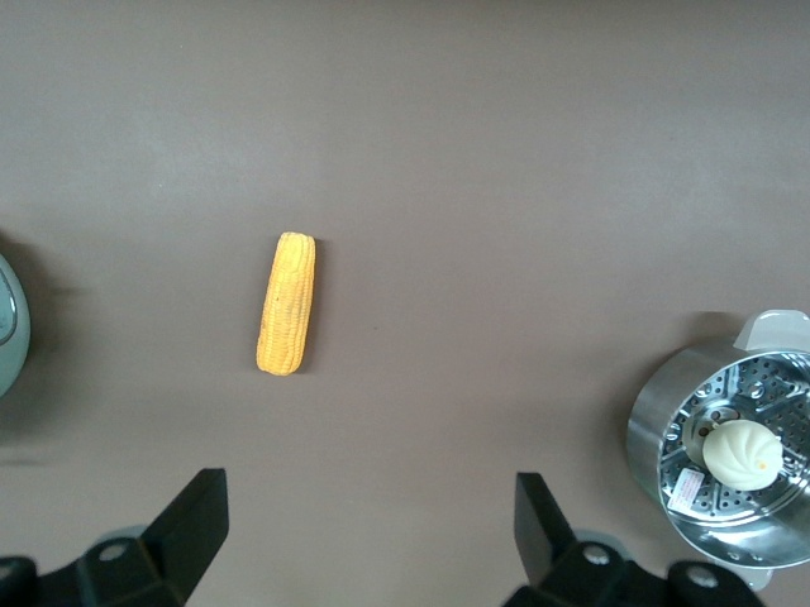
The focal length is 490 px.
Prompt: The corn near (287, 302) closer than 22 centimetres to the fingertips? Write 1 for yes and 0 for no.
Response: 0

